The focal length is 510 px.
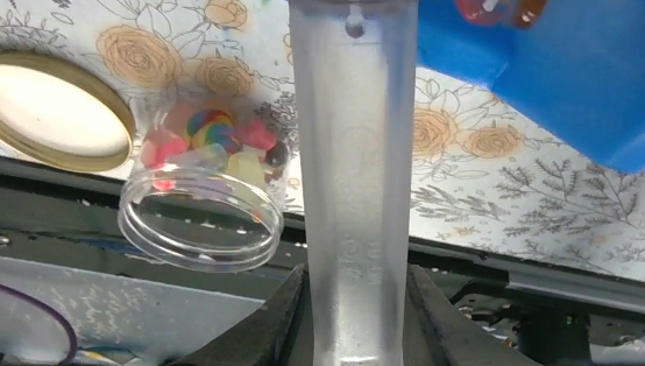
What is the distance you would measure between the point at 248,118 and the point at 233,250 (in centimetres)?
8.2

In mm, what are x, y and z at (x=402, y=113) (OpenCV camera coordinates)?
(16, -14, 103)

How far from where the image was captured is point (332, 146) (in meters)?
0.106

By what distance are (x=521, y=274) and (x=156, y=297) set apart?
1.151 feet

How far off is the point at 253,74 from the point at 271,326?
0.183m

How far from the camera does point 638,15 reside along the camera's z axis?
114 millimetres

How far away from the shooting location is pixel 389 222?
11.3 cm

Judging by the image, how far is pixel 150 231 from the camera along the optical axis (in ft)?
0.940

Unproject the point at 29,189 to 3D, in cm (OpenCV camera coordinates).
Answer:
(-20.7, 0.5, 37.3)

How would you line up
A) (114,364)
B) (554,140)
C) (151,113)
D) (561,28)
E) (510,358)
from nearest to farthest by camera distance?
1. (510,358)
2. (561,28)
3. (554,140)
4. (151,113)
5. (114,364)

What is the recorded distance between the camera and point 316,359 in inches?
5.27

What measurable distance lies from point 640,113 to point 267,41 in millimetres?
169

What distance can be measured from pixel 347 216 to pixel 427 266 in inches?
12.23

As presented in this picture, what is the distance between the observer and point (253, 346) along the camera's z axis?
84mm

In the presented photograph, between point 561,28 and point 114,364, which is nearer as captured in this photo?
point 561,28

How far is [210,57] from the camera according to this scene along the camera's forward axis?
25.1 centimetres

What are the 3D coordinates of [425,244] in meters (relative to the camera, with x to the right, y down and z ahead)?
(0.080, 0.047, 0.382)

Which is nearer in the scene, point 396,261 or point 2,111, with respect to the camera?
point 396,261

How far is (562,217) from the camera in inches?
12.85

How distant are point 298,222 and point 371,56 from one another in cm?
29.2

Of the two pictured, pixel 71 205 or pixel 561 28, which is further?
pixel 71 205

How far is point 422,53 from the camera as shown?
0.169 m

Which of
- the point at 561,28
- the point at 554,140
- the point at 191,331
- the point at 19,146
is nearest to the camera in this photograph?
the point at 561,28
